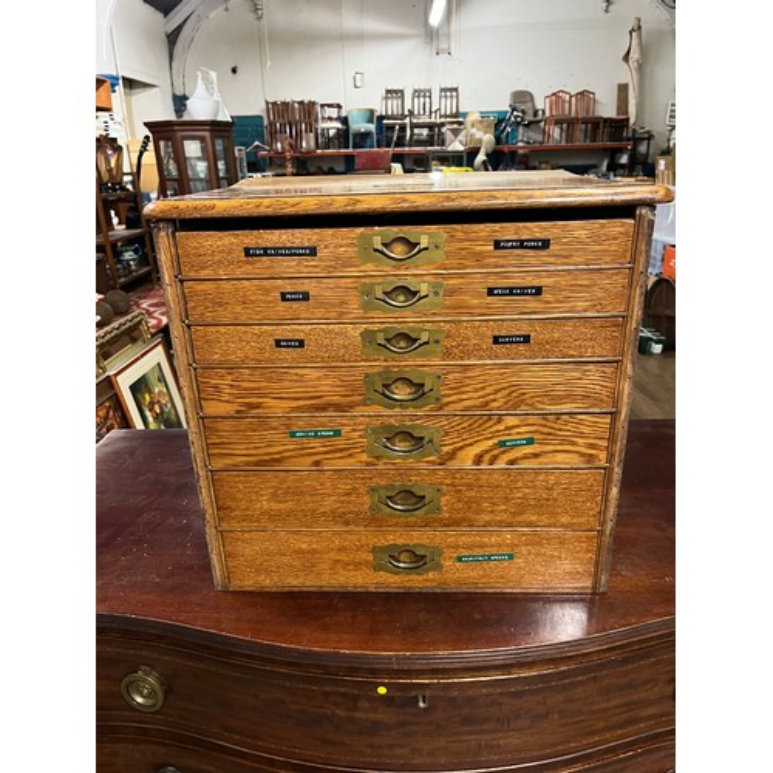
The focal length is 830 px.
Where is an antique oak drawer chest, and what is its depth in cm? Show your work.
Position in the image: (410, 376)
Edges: (178, 371), (628, 376)
Size in the image = √((628 - 178)² + (376 - 371)²) = 450 px
Physical size ≈ 47.0 cm
Depth = focal length × physical size / size in the image = 830 × 47.0 / 450 = 86.7 cm
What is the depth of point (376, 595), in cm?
97.2
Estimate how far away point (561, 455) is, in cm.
89.0
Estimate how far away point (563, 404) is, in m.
0.867
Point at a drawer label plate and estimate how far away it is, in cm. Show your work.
Position in the image: (280, 252)
Edges: (245, 252), (316, 252)
Size in the image = 316 - 245 = 71 px
Physical size ≈ 7.1 cm
Depth = focal length × physical size / size in the image = 830 × 7.1 / 71 = 83.0 cm
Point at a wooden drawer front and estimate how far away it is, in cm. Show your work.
Position in the image: (452, 254)
Edges: (180, 257), (631, 241)
Size in the image = √((631 - 180)² + (257 - 241)²) = 451 px
Physical size ≈ 44.5 cm
Depth = focal length × physical size / size in the image = 830 × 44.5 / 451 = 81.9 cm
